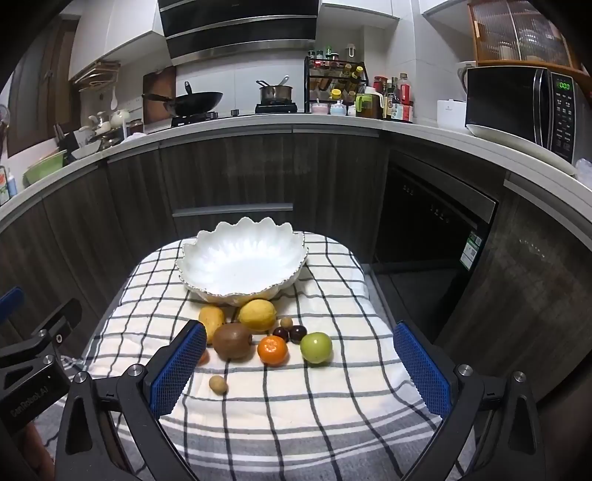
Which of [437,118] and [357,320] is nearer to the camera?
[357,320]

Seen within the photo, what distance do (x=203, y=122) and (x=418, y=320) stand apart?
1.09 m

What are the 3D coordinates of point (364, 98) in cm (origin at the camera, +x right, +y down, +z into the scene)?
(30.9, -74.5, 86.8)

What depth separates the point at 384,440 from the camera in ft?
0.67

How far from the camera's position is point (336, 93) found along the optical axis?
3.166 ft

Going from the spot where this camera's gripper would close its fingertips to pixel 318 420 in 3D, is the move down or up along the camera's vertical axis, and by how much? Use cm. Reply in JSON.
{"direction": "down", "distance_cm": 18.3}

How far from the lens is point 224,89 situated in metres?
1.10

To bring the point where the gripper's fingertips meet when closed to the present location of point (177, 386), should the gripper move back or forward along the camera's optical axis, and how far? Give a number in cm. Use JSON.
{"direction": "back", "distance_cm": 5.6}

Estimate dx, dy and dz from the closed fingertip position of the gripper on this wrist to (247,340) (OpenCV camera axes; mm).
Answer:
(-79, 92, 193)

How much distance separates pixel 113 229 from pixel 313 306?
1.17m

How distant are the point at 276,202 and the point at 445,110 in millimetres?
865

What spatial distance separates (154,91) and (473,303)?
193.5cm

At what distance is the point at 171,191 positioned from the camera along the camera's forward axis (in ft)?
3.00

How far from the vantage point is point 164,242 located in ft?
3.48

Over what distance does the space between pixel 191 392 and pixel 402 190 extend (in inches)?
33.65

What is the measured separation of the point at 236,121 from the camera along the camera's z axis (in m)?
0.75

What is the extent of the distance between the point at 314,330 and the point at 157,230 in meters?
1.03

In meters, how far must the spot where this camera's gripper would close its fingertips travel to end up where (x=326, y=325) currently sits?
0.28

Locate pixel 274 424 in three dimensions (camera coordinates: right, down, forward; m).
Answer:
(-0.032, 0.224, 0.238)

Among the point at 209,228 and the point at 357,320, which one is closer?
the point at 357,320

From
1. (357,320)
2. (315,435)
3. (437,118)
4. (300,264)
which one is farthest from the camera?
(437,118)

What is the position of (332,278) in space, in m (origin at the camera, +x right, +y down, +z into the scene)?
(0.073, 0.052, 0.496)

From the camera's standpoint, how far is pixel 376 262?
1.09 m

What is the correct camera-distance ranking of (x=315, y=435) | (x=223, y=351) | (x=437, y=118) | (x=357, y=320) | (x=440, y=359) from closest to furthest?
1. (x=440, y=359)
2. (x=315, y=435)
3. (x=223, y=351)
4. (x=357, y=320)
5. (x=437, y=118)

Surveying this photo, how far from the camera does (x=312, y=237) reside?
2.118 ft

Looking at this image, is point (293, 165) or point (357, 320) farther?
point (293, 165)

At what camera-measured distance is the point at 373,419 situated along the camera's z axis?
0.24 metres
